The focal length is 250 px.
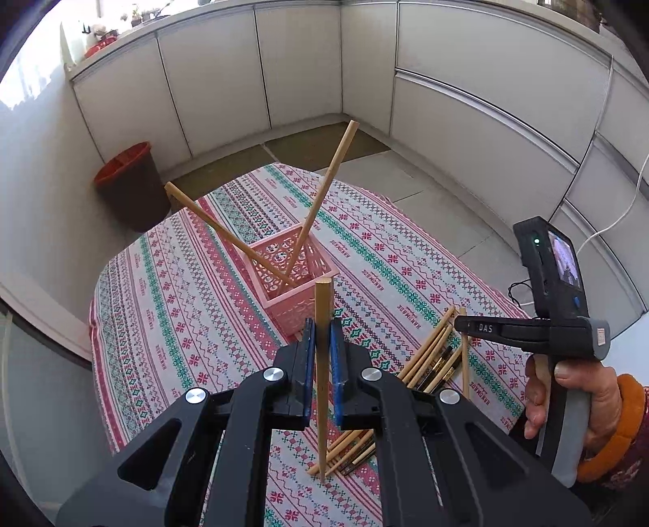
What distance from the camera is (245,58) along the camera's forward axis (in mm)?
743

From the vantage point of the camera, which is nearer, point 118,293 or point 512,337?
point 512,337

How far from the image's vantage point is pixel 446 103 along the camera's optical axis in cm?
62.8

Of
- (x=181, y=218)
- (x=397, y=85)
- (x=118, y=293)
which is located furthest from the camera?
(x=397, y=85)

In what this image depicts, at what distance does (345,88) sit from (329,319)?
1.315 meters

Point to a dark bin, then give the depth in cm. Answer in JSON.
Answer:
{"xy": [134, 187], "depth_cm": 67.3}

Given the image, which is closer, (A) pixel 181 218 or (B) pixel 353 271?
(B) pixel 353 271

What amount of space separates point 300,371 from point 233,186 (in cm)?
47.2

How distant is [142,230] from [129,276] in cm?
61.2

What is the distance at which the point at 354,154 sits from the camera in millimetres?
1039

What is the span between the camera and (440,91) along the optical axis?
0.616 meters

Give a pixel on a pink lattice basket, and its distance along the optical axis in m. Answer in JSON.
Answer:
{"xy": [292, 308], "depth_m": 0.246}

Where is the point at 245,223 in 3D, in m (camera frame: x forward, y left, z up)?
(0.419, 0.139, 0.073)

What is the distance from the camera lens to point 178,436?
0.046 meters

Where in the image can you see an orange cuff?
[625, 430]

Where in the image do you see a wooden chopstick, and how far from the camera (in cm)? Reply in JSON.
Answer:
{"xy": [323, 365], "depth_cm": 11.7}

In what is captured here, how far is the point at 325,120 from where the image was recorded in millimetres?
1192

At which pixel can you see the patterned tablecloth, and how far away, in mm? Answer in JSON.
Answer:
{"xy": [170, 308], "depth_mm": 327}

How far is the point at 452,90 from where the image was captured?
1.881ft

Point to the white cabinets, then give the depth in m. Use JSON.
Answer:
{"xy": [252, 73], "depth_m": 0.814}

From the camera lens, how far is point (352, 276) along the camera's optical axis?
13.76 inches

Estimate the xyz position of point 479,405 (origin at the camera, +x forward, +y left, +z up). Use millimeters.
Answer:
(228, -191, -173)

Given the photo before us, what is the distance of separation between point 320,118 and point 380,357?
1263 millimetres
